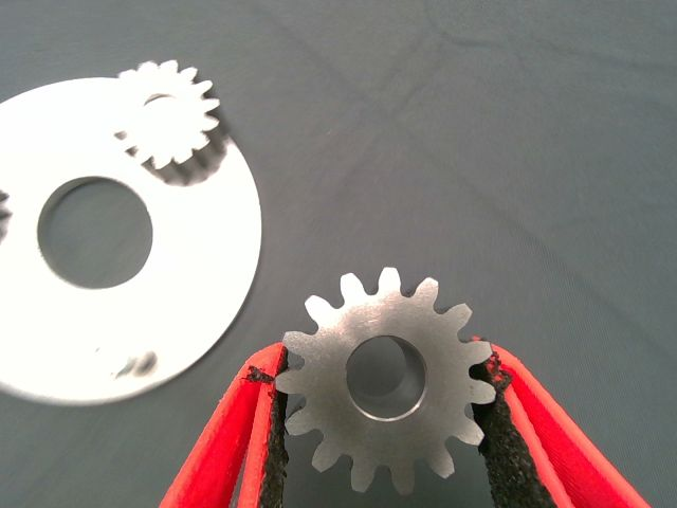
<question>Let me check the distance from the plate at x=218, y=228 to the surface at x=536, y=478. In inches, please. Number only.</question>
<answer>6.1</answer>
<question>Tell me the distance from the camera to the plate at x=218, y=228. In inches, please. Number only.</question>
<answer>7.1</answer>
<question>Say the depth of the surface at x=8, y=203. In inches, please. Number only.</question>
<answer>6.8</answer>
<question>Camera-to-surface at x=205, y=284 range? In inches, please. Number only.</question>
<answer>7.0</answer>
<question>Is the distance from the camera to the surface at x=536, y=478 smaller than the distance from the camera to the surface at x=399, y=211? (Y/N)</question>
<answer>Y</answer>
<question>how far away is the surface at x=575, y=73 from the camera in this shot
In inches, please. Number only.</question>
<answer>8.4</answer>
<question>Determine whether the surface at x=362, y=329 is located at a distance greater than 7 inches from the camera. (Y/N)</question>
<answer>N</answer>
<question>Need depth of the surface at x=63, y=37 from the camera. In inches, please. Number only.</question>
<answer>7.6</answer>
